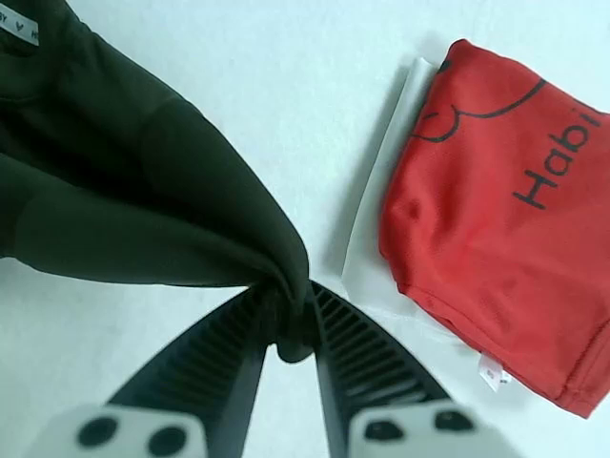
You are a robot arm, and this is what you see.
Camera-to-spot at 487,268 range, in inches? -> 8.6
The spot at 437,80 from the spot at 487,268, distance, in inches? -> 4.1
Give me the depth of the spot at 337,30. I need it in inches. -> 9.8
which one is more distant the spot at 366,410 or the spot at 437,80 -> spot at 437,80
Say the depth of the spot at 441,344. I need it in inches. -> 10.0
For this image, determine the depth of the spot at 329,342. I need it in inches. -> 4.1
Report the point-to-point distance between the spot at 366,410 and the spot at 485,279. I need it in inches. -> 6.2
